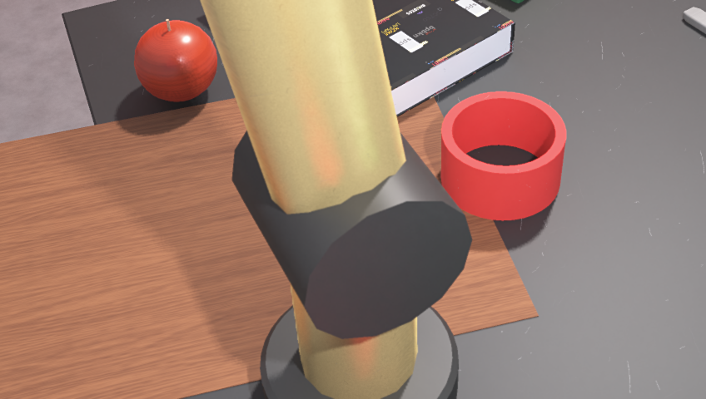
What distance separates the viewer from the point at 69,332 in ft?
2.41

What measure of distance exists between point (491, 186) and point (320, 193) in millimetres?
280

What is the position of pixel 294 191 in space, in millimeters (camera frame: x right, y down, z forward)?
(-28, -4, 517)

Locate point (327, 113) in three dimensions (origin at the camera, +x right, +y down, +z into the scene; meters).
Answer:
(-0.011, -0.038, 0.474)

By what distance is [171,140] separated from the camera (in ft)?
2.86

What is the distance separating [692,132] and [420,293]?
1.254 ft

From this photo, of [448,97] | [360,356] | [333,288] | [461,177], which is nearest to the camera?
[333,288]

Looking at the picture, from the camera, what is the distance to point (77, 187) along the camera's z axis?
0.84m

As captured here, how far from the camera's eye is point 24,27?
7.585 ft

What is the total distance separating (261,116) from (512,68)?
476 mm

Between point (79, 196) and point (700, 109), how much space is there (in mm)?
501

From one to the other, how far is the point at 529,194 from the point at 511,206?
0.63 inches

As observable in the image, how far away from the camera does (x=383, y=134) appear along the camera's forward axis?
0.51 meters

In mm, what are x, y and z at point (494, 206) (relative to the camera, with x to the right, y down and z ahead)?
(104, 5, 781)

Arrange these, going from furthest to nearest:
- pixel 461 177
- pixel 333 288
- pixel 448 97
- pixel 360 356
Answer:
1. pixel 448 97
2. pixel 461 177
3. pixel 360 356
4. pixel 333 288

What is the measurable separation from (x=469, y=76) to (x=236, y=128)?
203mm

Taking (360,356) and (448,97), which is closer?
(360,356)

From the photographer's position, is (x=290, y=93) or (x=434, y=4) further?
(x=434, y=4)

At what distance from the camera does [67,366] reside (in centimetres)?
71.4

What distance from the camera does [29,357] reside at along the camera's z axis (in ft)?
2.37

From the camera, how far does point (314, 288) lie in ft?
1.72

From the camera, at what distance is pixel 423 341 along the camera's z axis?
671 mm
